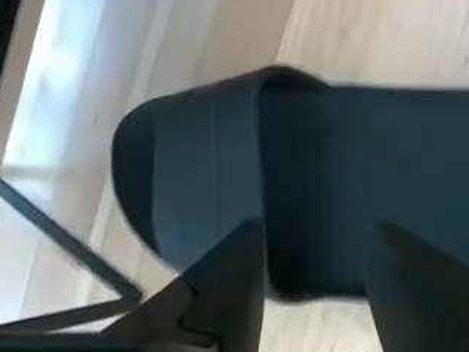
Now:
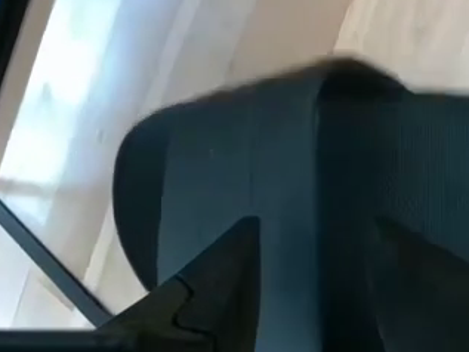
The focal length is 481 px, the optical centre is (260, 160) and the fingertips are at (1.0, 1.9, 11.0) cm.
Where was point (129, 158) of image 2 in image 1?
[122, 147]
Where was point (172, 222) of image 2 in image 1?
[165, 203]
